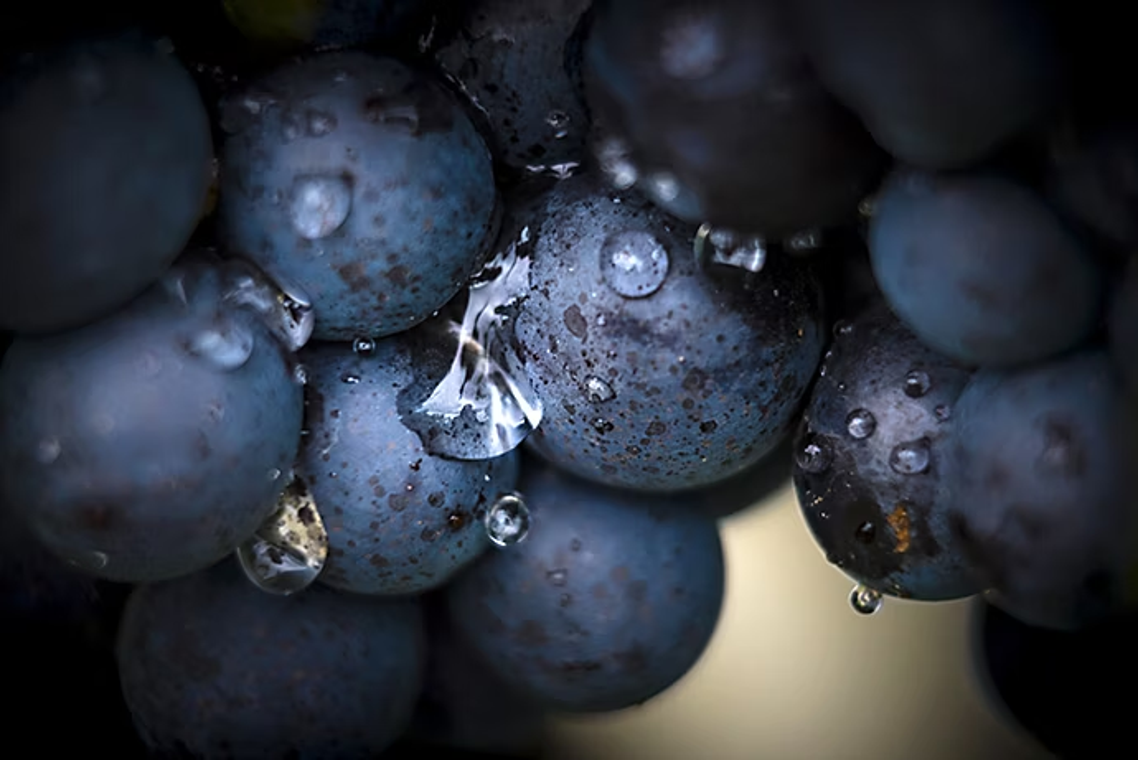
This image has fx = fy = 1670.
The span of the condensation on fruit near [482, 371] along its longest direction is 1.0 cm.
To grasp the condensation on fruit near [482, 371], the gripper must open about 0.6 cm.
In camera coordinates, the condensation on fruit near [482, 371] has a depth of 7.3 cm.
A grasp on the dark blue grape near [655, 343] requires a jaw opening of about 1.5 cm.
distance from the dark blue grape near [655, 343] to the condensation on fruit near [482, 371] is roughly 0.9 cm
